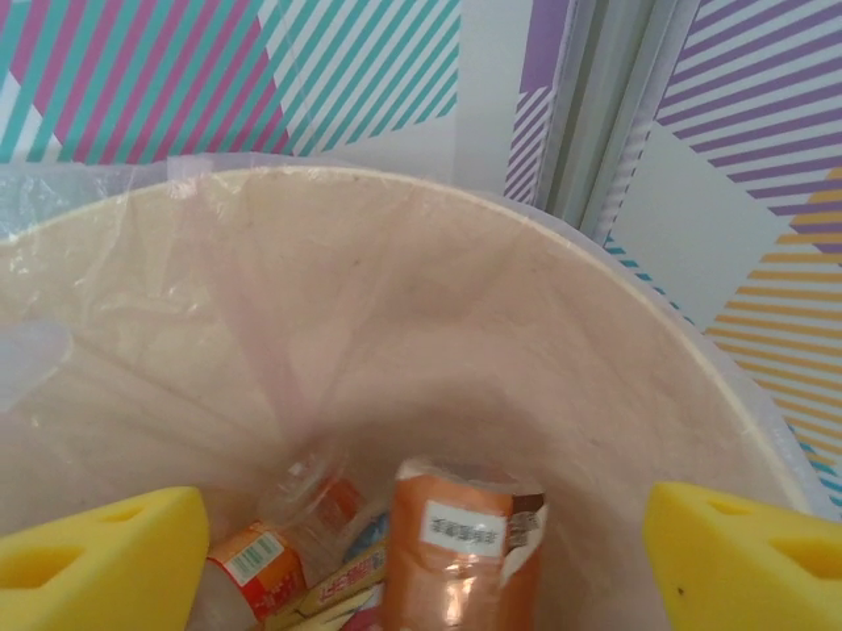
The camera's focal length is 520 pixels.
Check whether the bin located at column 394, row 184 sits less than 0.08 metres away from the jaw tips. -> no
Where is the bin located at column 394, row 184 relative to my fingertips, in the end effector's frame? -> left 0.009 metres, up 0.035 metres and forward 0.109 metres
